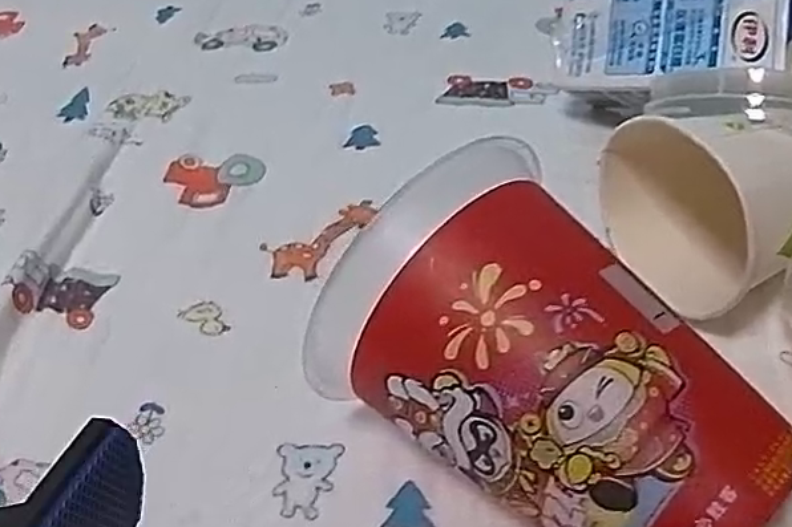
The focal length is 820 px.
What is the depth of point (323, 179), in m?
0.341
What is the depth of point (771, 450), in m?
0.172
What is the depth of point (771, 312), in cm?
28.0
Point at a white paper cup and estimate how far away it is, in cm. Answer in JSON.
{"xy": [706, 206], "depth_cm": 28.5}
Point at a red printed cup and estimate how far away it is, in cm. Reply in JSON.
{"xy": [477, 320], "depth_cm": 18.8}
